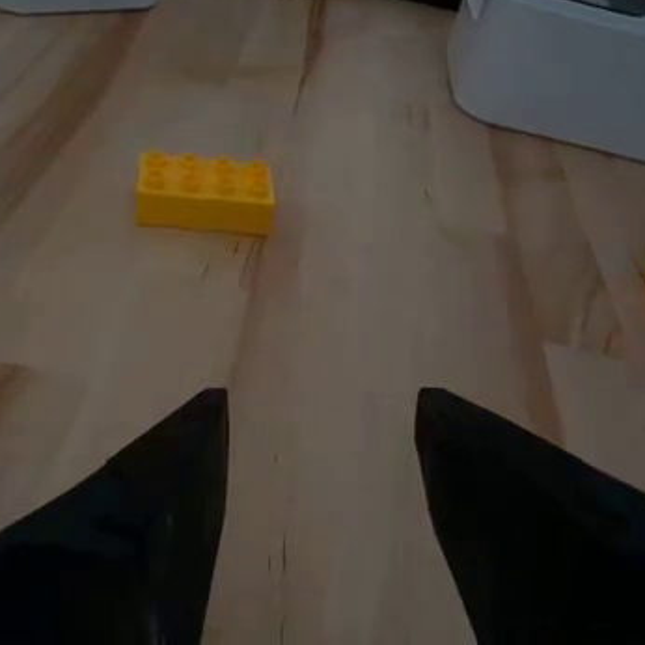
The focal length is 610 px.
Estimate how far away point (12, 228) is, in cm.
26.7
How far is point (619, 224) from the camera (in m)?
0.368
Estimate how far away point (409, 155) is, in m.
0.375
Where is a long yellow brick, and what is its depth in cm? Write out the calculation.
Location: (207, 191)
Edge pixels: (135, 186), (274, 200)
Size in pixels = √((274 - 135)² + (200 - 186)²) = 140 px
Actual size ≈ 6.4 cm
Depth = focal length × actual size / size in pixels = 610 × 6.4 / 140 = 27.9 cm
